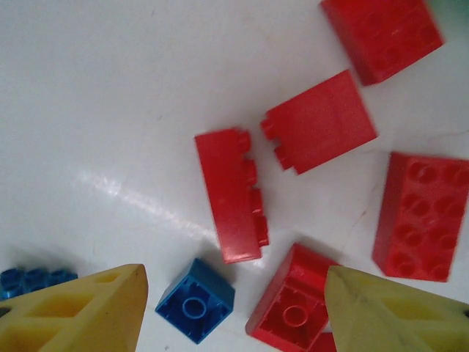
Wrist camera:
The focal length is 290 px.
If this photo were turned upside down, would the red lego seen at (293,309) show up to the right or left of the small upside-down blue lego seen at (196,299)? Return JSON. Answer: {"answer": "left"}
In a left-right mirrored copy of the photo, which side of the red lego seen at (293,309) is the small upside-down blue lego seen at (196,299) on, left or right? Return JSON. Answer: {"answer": "right"}
